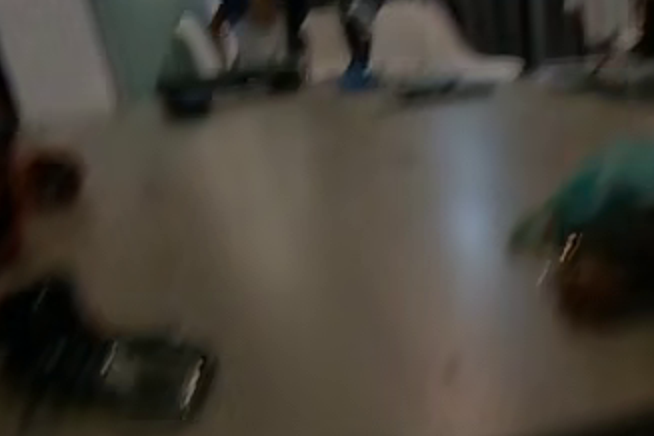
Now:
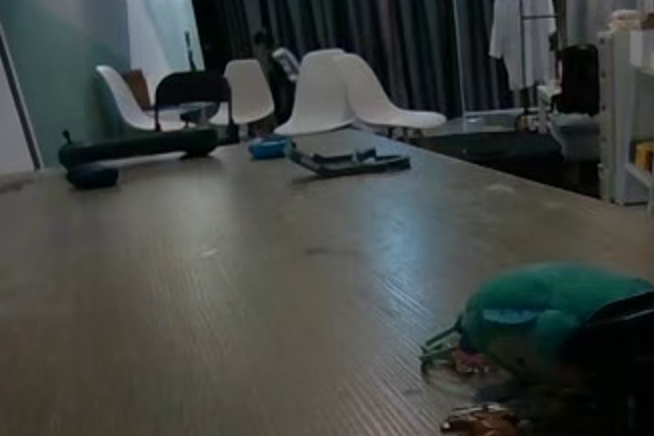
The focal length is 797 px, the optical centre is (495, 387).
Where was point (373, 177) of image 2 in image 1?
[456, 103]
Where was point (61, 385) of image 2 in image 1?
[181, 258]
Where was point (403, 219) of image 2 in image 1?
[488, 133]
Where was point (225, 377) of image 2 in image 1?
[333, 251]
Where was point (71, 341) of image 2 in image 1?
[185, 227]
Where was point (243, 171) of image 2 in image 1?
[329, 101]
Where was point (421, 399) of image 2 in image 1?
[524, 262]
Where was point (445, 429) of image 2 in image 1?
[551, 277]
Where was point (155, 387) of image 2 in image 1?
[268, 259]
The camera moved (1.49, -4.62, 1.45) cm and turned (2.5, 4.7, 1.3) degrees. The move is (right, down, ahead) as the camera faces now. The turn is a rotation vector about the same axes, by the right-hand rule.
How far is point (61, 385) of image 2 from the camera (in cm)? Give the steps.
Same point in image 1: (181, 258)
Lens distortion: small
Without the rotation = (181, 258) rotated by (-2.5, -4.7, -1.3) degrees = (102, 297)
Disparity in y = 297 − 385 = -88 px
Pixels from centre = 297 − 387 = -90 px
Depth = (focal length × move down − pixels from centre × move ahead) ÷ disparity = (797 × (-4.62) − (-90) × 1.45) ÷ (-88) = (-3682.14 − (-130.5)) ÷ (-88) = -3551.64 ÷ (-88) = 40.4 cm
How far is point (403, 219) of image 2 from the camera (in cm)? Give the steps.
Same point in image 1: (488, 133)
Lens distortion: small
Without the rotation = (488, 133) rotated by (-2.5, -4.7, -1.3) degrees = (418, 171)
Disparity in y = 171 − 219 = -48 px
Pixels from centre = 171 − 387 = -216 px
Depth = (focal length × move down − pixels from centre × move ahead) ÷ disparity = (797 × (-4.62) − (-216) × 1.45) ÷ (-48) = (-3682.14 − (-313.2)) ÷ (-48) = -3368.94 ÷ (-48) = 70.2 cm
